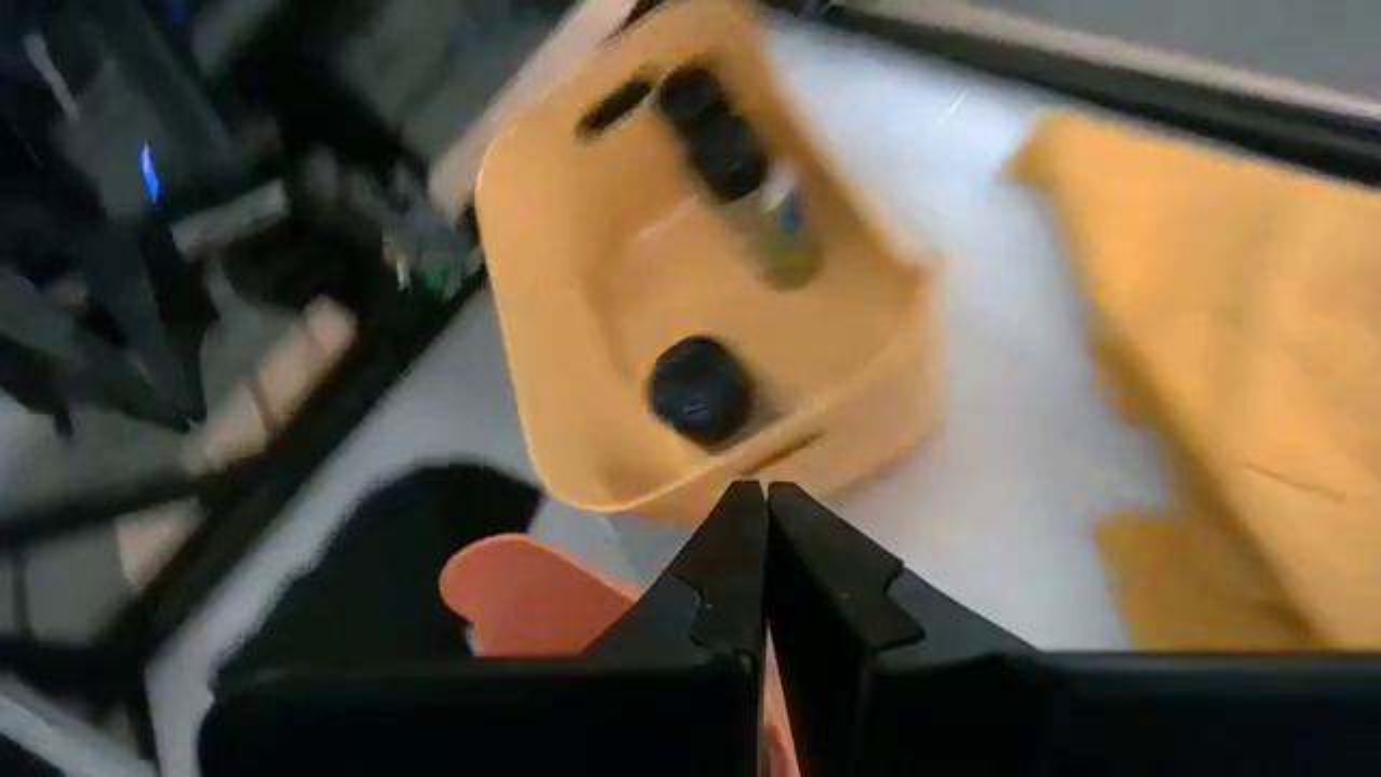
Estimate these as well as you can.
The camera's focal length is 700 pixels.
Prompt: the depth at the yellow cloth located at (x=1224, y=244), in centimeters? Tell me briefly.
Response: The z-distance from the camera to the yellow cloth located at (x=1224, y=244) is 30.0 cm.

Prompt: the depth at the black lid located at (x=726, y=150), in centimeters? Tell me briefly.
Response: The z-distance from the camera to the black lid located at (x=726, y=150) is 35.9 cm.

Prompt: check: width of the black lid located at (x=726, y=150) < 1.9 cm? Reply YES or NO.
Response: NO

